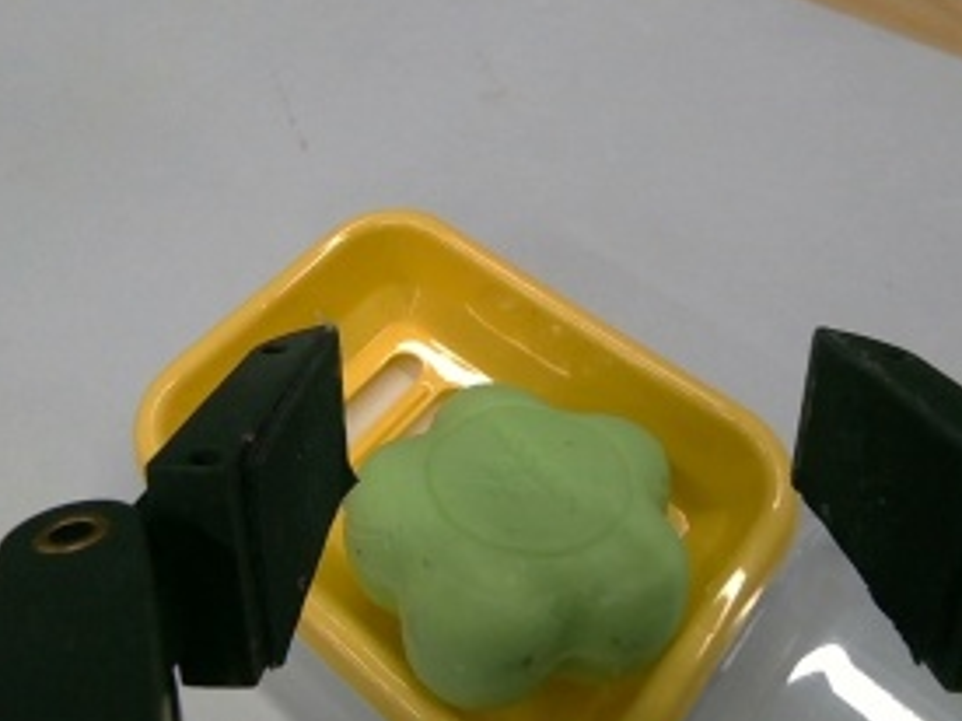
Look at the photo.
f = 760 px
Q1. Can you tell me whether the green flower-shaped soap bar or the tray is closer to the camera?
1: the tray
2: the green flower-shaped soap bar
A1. 2

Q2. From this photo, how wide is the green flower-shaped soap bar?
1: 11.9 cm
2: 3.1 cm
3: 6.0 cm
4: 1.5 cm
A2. 3

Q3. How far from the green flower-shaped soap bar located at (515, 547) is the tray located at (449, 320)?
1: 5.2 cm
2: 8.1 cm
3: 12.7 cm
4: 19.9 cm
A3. 2

